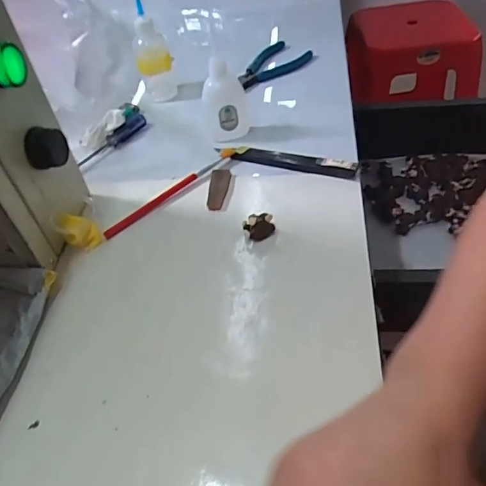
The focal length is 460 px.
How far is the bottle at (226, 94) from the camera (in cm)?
44.6
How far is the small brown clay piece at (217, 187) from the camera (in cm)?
40.9
